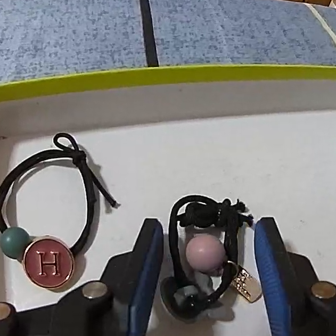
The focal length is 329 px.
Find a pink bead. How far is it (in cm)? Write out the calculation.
Pixel: (207, 251)
Edge pixels: (184, 255), (226, 255)
Size in pixels = 226 - 184 = 42 px
Physical size: about 1.6 cm
Depth = focal length * physical size / size in pixels = 329 * 1.6 / 42 = 12.5 cm
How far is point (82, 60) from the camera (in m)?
0.18
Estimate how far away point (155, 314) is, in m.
0.11
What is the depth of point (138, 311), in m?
0.07
